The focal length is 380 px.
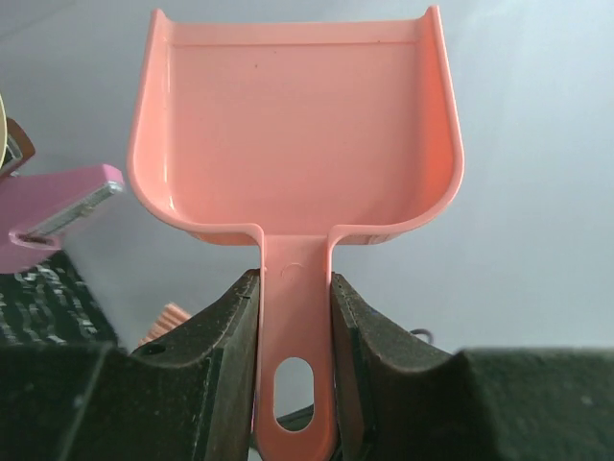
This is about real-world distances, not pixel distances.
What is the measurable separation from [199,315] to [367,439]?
1.94 inches

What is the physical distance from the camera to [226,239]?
14.9 cm

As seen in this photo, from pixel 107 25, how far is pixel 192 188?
0.556 metres

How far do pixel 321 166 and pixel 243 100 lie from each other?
0.172 ft

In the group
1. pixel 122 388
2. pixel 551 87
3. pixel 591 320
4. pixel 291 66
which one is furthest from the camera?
pixel 591 320

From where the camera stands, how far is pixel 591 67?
556 mm

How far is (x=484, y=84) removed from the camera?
1.846ft

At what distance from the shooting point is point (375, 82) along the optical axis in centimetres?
18.8

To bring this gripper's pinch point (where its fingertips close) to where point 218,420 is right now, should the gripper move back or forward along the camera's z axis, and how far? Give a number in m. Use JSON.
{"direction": "back", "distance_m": 0.082}

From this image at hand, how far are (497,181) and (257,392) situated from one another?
1.945ft

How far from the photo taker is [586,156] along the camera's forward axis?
58.7 cm

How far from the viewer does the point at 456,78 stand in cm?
56.2

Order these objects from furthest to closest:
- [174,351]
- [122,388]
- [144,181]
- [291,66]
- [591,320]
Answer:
[591,320], [291,66], [144,181], [174,351], [122,388]

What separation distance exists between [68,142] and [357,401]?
695 mm

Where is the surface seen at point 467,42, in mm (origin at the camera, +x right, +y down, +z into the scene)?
(248, -282, 550)

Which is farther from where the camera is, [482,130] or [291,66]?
[482,130]

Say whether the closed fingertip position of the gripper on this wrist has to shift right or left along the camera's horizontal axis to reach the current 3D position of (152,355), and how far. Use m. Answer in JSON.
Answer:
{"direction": "left", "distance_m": 0.025}

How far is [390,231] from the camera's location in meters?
0.139

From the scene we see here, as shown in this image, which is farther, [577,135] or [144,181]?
[577,135]

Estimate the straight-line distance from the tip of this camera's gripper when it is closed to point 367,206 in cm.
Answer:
5.1

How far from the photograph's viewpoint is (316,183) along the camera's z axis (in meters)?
0.177

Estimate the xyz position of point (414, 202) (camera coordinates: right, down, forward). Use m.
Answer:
(0.053, -0.014, 0.172)

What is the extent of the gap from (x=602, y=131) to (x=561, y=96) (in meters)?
0.089

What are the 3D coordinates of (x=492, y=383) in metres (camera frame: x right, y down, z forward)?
(0.017, 0.013, 0.032)

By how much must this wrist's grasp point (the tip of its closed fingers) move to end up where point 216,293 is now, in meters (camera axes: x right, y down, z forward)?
(-0.152, 0.091, 0.541)

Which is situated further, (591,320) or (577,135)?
(591,320)

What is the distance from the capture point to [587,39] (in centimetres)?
54.7
